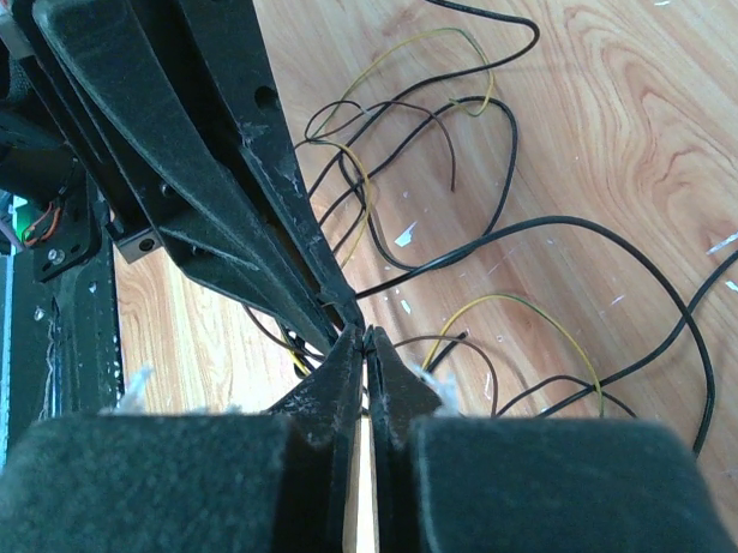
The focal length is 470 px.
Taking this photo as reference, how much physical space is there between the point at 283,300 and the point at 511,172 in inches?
6.47

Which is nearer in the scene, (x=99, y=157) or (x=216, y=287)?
(x=99, y=157)

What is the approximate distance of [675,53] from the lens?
9.63 inches

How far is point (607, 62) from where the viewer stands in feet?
0.847

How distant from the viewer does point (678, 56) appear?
24.3 centimetres

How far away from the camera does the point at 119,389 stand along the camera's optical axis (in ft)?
1.093

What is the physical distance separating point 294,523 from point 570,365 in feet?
0.693

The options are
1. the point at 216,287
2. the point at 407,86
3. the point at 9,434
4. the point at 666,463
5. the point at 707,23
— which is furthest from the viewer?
the point at 9,434

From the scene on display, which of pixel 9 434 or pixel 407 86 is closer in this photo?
pixel 407 86

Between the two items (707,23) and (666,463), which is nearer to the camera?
(666,463)

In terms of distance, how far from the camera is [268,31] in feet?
1.273

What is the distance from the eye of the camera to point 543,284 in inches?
9.31

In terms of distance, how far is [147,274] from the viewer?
0.356 m

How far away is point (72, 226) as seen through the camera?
0.404 metres

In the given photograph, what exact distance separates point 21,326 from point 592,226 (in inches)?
17.82

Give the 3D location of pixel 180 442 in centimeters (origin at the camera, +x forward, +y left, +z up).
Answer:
(3.4, 1.4, -1.2)

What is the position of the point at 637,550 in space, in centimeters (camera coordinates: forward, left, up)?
(2.9, -1.7, -1.7)

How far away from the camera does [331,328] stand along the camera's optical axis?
0.152 m

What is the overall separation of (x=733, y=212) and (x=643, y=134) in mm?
57

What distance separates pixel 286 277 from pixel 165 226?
2.16 inches

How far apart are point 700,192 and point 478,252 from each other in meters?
0.108

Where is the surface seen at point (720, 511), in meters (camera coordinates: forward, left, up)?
(0.183, -0.139, -0.093)

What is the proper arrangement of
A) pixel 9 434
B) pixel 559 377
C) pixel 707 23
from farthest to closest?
pixel 9 434 → pixel 707 23 → pixel 559 377
